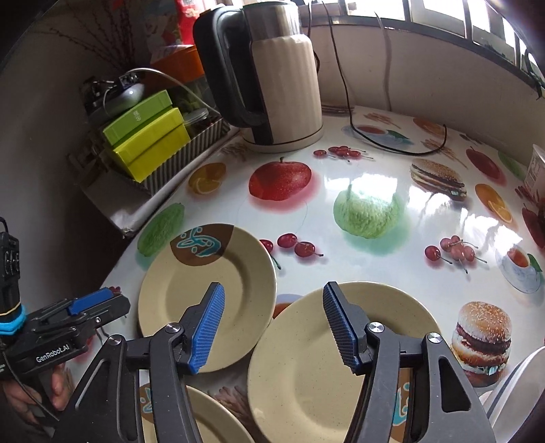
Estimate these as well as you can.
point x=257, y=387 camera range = 117 mm
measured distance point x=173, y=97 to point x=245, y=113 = 276 mm
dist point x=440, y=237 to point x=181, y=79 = 525 mm
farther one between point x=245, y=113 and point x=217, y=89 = Point x=245, y=113
